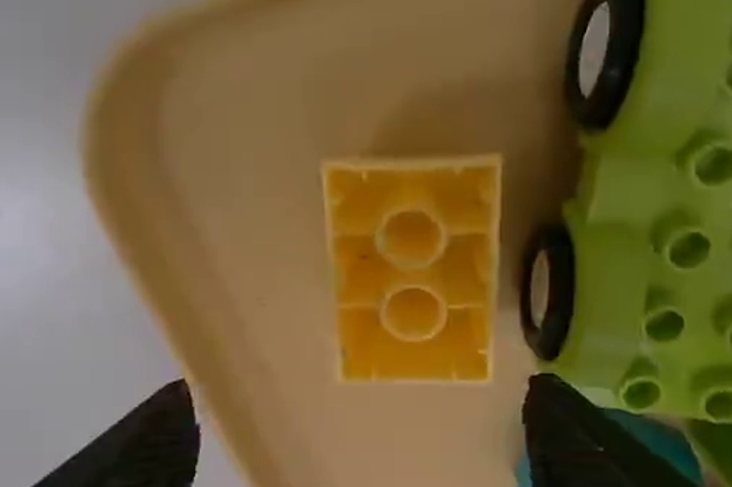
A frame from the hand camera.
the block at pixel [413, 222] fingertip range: 3 cm.
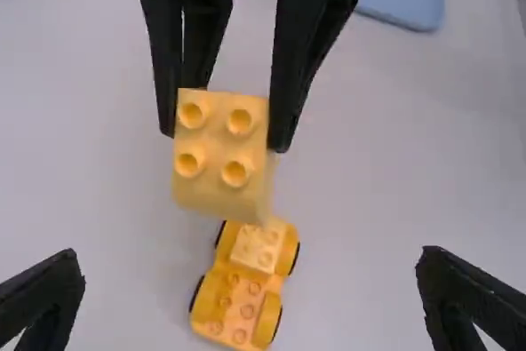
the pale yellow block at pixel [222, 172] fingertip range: 3 cm.
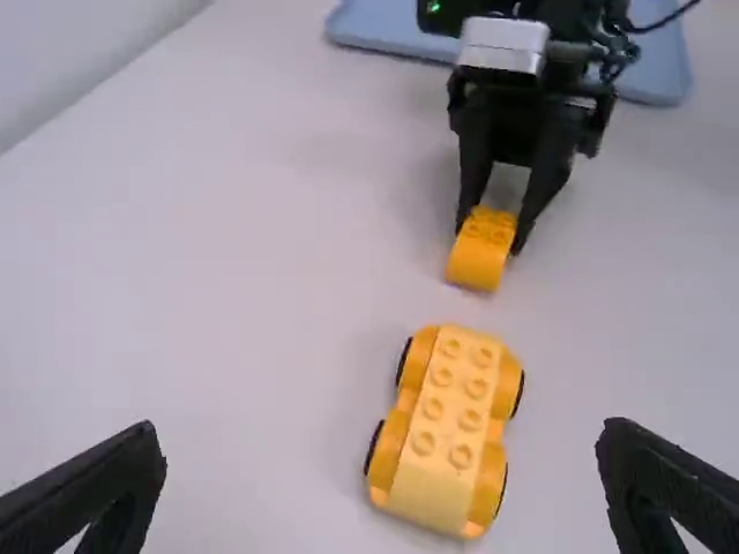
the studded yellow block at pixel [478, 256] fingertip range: 19 cm.
